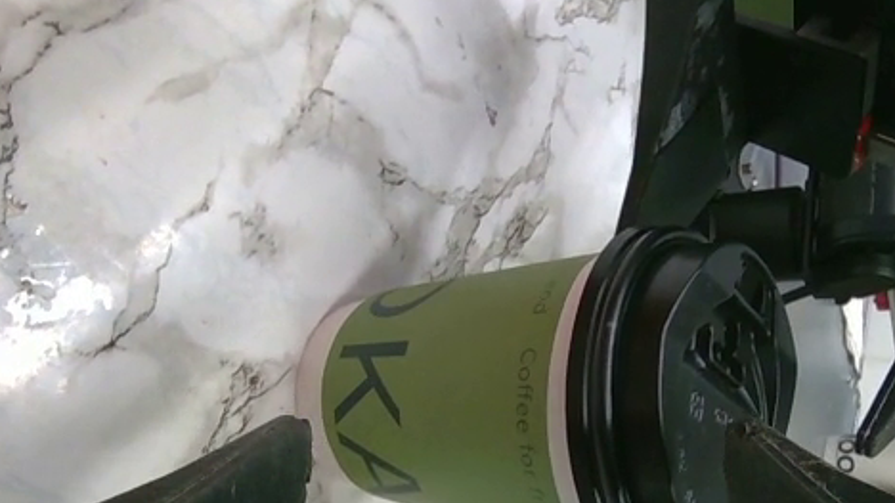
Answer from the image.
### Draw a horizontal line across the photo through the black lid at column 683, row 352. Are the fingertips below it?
Yes.

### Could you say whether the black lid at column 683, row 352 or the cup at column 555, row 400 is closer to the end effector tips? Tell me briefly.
Closest is the cup.

